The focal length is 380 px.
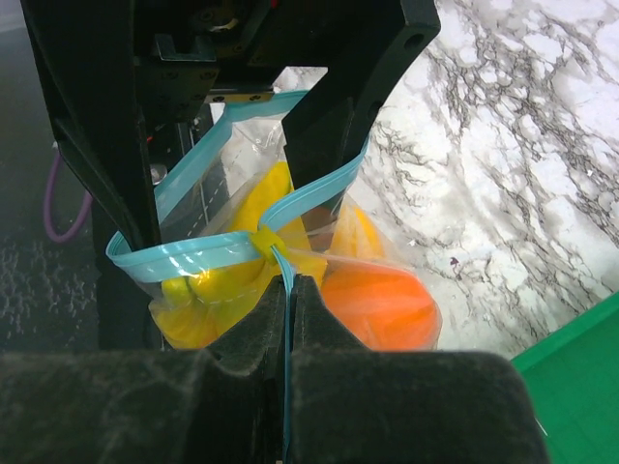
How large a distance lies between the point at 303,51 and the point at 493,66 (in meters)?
0.448

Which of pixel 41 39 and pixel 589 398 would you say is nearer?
pixel 41 39

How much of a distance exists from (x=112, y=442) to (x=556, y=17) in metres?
0.694

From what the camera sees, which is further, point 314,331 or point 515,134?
point 515,134

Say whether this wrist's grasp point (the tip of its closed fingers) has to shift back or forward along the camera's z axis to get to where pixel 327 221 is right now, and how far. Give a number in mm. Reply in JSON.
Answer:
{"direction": "forward", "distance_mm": 38}

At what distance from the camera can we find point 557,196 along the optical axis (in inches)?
16.25

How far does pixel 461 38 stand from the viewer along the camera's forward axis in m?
0.520

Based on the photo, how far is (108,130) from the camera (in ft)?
0.365

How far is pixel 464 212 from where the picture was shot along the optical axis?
1.348ft

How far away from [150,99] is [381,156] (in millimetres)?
329

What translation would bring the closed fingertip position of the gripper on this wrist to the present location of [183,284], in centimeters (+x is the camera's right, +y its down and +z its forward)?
(-4.9, 0.2, 1.1)

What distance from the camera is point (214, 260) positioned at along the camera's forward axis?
0.142 meters

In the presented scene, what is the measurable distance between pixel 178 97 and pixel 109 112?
57mm

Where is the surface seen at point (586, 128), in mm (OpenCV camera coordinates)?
(328, -128, 448)

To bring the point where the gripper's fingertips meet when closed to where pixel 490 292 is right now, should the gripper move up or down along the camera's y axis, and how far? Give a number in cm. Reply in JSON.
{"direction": "down", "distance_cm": 3.8}

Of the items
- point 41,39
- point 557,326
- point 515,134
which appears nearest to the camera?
point 41,39

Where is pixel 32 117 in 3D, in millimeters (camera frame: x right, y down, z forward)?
(-372, -156, 497)

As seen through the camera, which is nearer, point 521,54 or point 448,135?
point 448,135

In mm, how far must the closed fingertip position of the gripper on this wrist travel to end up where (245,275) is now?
29

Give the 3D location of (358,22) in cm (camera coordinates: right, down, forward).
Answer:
(1.7, -8.0, 14.2)

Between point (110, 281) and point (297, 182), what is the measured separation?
0.967 ft

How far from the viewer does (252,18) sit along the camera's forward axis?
0.447ft

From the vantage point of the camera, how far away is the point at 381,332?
0.195 metres

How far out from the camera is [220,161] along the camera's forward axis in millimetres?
455

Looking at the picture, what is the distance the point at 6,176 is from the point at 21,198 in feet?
0.145

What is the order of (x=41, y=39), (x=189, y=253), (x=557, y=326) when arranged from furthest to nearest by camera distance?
(x=557, y=326) → (x=189, y=253) → (x=41, y=39)

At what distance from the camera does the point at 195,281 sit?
159 mm
